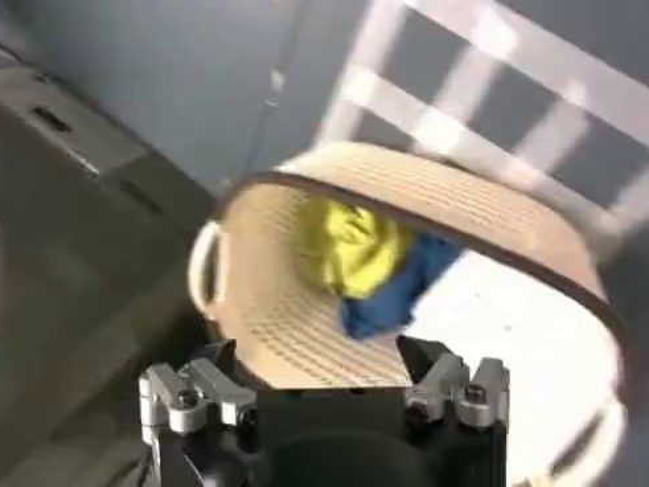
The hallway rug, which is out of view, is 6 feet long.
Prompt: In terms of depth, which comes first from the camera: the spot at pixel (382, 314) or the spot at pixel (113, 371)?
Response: The spot at pixel (113, 371) is nearer.

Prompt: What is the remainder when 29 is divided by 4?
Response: The remainder is 1

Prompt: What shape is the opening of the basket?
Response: The basket's opening is a rounded oval.

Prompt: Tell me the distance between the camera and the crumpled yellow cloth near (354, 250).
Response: 513 millimetres.

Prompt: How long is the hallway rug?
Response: The hallway rug is 6 feet long.

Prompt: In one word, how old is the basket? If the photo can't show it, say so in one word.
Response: Unknown

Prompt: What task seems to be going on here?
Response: The gripper seems to be putting laundry into a basket or taking it out.

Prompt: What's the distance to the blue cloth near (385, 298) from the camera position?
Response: The camera is 570 millimetres from the blue cloth near (385, 298).

